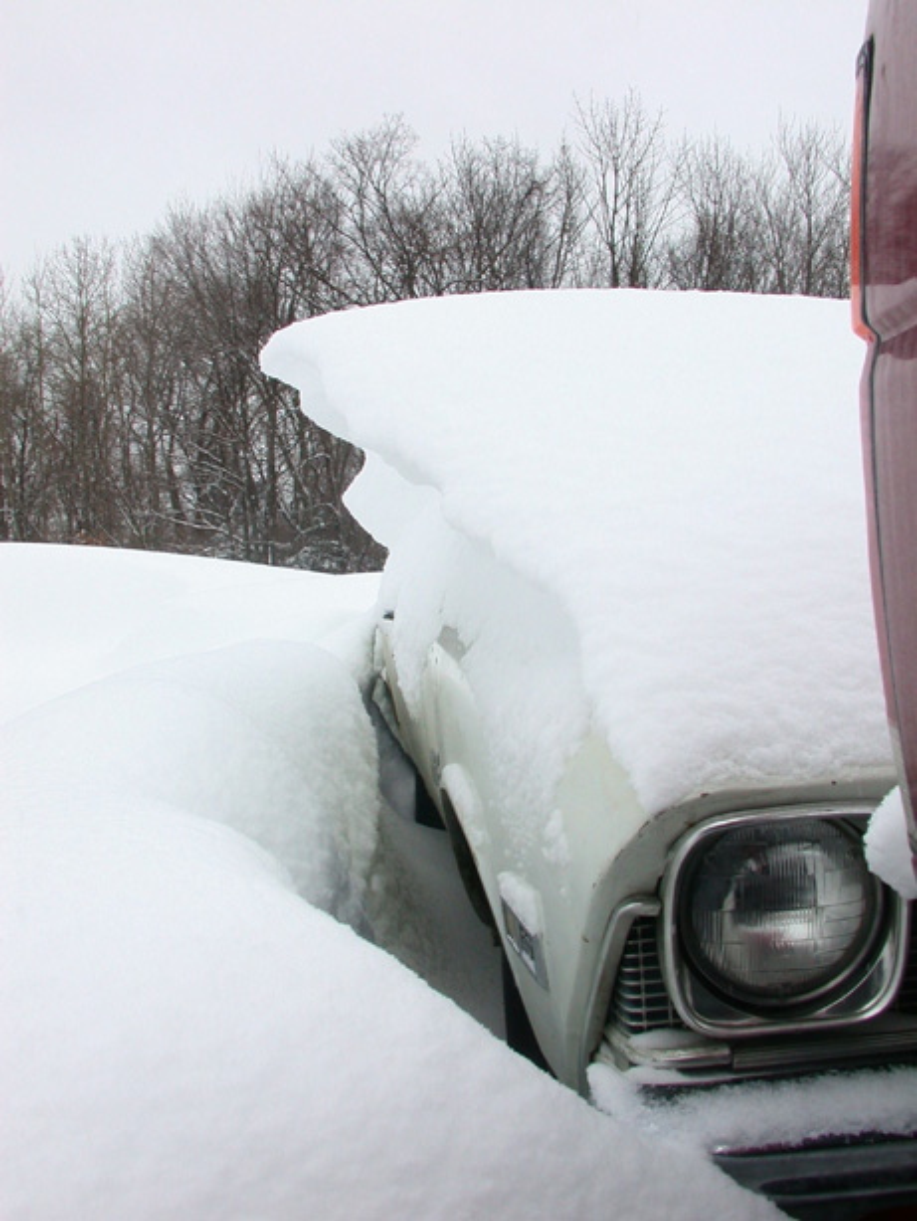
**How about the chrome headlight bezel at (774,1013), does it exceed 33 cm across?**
No.

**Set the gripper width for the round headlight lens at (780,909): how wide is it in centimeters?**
Approx. 17.1 cm.

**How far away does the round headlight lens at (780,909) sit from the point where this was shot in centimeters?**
Approx. 108.1 cm.

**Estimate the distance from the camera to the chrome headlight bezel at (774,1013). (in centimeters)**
Approx. 107.9 cm.

